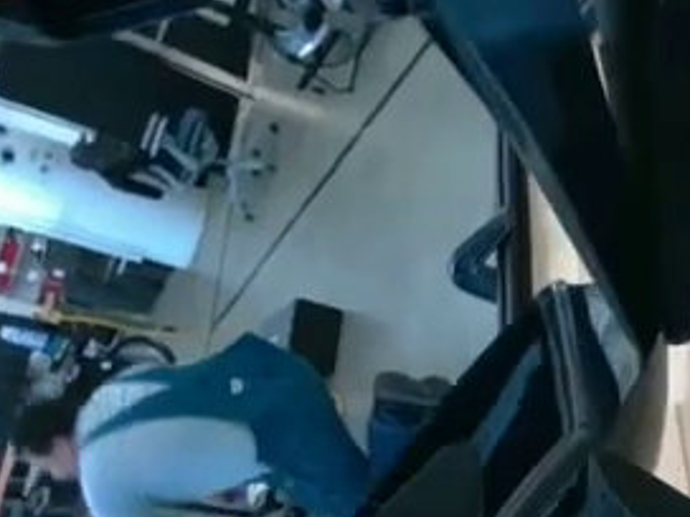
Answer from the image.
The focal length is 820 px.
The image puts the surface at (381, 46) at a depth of 4.1 metres.
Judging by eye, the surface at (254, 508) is 3.5 metres from the camera.
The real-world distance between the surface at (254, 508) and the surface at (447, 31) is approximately 3.6 metres.
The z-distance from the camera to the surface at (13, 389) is 3.1 metres.
